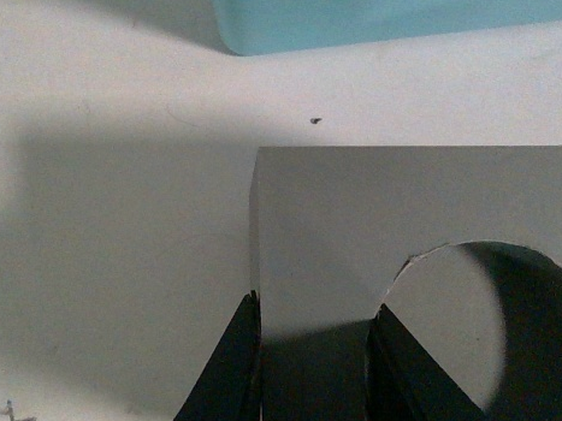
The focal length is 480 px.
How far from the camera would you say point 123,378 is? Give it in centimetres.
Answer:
Point 123,378 sits about 16.7 cm away.
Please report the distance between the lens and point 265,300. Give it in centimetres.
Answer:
Its depth is about 8.8 cm.
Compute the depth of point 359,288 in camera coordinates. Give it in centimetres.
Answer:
It's about 9.0 cm away.
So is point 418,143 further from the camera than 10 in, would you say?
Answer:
No
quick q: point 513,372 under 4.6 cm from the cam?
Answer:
No
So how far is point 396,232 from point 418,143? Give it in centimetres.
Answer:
Estimated: 10.9 cm.
